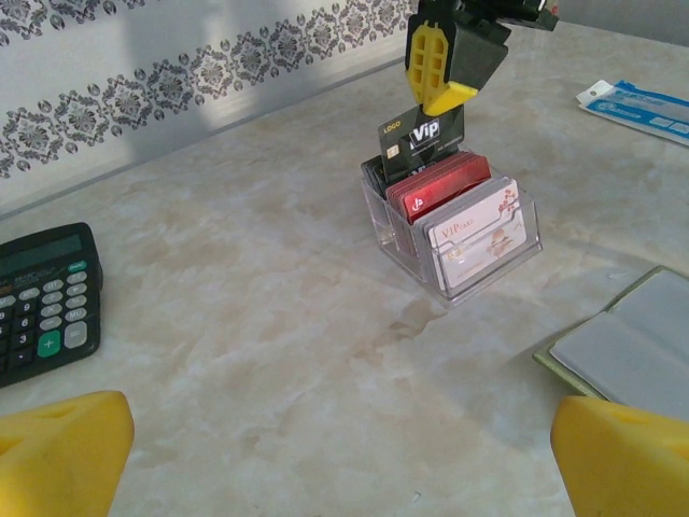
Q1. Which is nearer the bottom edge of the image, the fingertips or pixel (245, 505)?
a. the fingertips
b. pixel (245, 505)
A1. b.

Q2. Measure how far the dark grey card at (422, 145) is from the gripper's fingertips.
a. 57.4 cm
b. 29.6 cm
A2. b.

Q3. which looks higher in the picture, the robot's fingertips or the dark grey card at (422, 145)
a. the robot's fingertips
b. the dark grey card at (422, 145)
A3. b.

